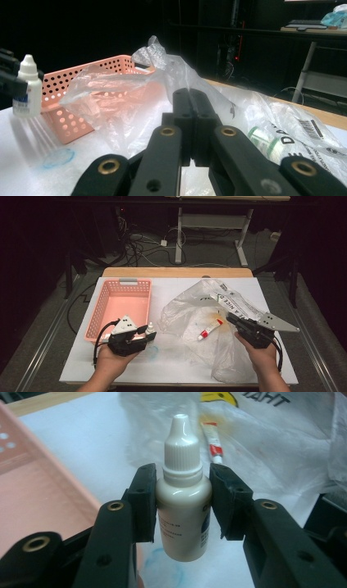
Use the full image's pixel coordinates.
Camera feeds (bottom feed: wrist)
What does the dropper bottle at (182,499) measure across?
0.031 m
